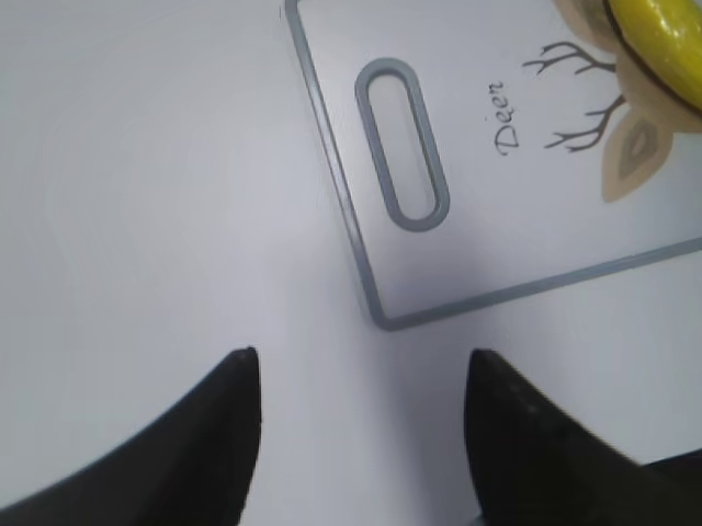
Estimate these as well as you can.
What's the camera's distance to the point at (x=2, y=161) (inches)? A rough figure will do. Answer in JSON. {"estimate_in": 13}
How far away from the viewer does the point at (x=491, y=118) sit (inches)? A rough figure will do. Answer in JSON. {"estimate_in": 13}
Does the point at (x=101, y=59) fall at a range of less than 30 inches from the camera? Answer in JSON. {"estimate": true}
does the point at (x=353, y=162) exceed 5.3 inches in distance from the camera
Answer in JSON. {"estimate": true}
Looking at this photo, what's the depth of the point at (x=349, y=296) (inches)? A rough figure will do. Answer in JSON. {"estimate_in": 14}
Depth reading at the point at (x=22, y=115) (inches)? A rough figure will do. Answer in JSON. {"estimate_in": 13}
